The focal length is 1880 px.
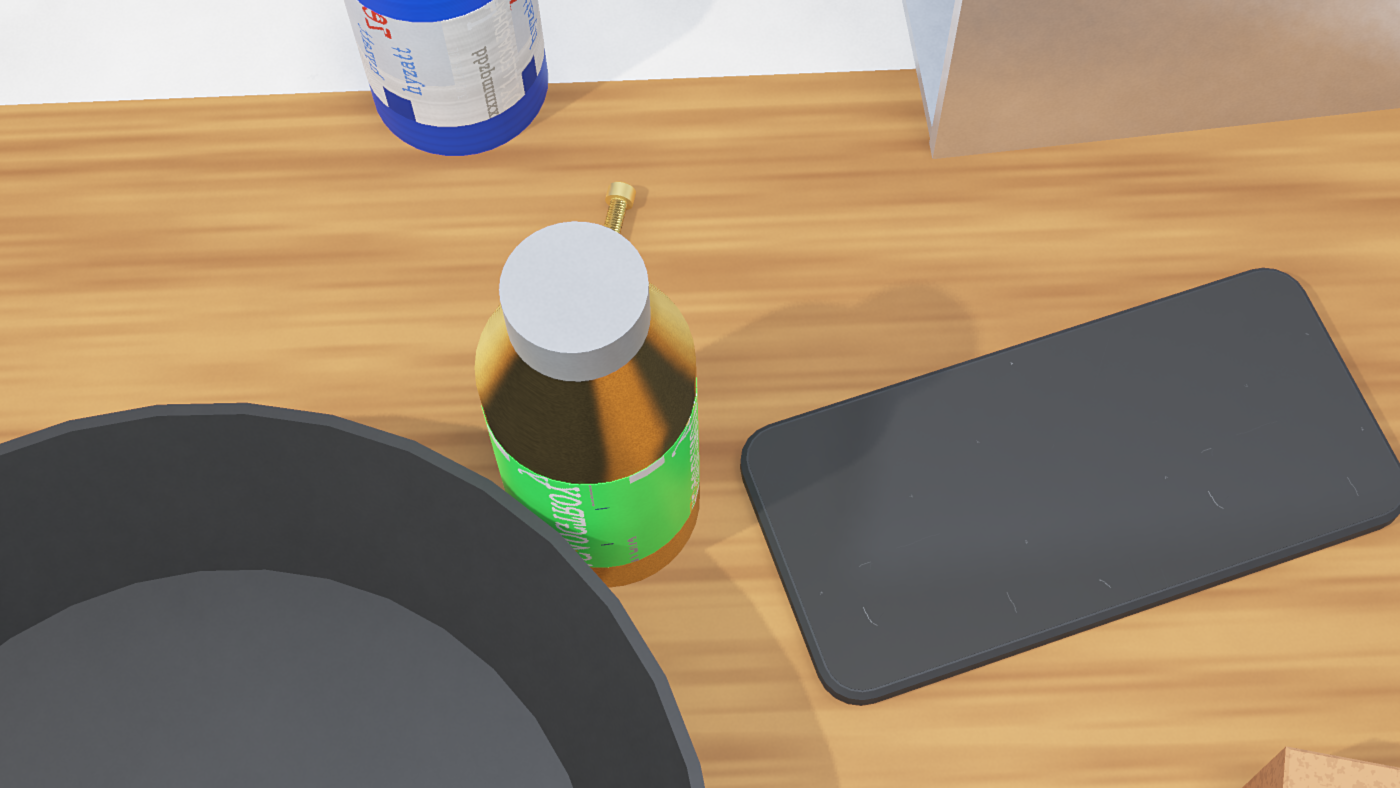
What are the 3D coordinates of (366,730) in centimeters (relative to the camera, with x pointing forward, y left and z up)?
(45.2, 8.0, -8.1)

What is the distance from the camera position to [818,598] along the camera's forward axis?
1.509 feet

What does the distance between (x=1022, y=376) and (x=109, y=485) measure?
229 mm

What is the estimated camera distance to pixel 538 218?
51.6cm

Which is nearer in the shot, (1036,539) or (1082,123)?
(1036,539)

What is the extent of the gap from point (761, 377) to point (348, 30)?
0.163m

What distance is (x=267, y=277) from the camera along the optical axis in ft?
1.671

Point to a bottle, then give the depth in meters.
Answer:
[593, 399], 0.388 meters

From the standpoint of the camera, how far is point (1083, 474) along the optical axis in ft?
1.552

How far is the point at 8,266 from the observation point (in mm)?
512

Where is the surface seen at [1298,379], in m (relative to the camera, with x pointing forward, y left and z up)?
(0.484, -0.154, 0.004)

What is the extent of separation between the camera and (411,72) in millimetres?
490

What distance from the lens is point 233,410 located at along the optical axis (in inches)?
17.43

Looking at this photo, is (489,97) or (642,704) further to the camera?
(489,97)

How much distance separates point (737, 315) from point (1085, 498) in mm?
104

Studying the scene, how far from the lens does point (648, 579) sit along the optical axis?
47.1cm

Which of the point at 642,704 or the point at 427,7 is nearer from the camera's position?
the point at 642,704

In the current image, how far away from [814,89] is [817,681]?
173 mm
